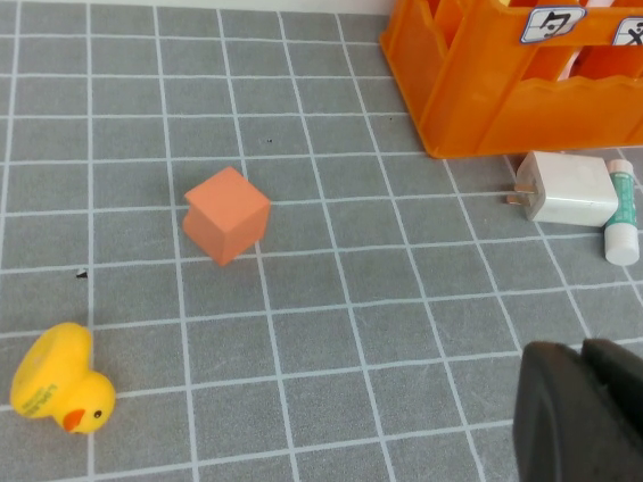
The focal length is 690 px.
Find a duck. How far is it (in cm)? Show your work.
Pixel: (55, 384)
Edge pixels: (22, 360), (115, 393)
Apparent size = sqrt((115 - 22)^2 + (393 - 360)^2) = 99 px
Actual size ≈ 4.8 cm
Distance = focal length * actual size / apparent size = 690 * 4.8 / 99 = 33.5 cm
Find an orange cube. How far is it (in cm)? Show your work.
Pixel: (227, 217)
Edge pixels: (196, 242), (253, 186)
Apparent size = sqrt((253 - 196)^2 + (242 - 186)^2) = 80 px
Actual size ≈ 4.8 cm
Distance = focal length * actual size / apparent size = 690 * 4.8 / 80 = 41.4 cm
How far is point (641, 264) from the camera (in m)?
0.48
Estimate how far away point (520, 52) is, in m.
0.42
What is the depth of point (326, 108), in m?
0.51
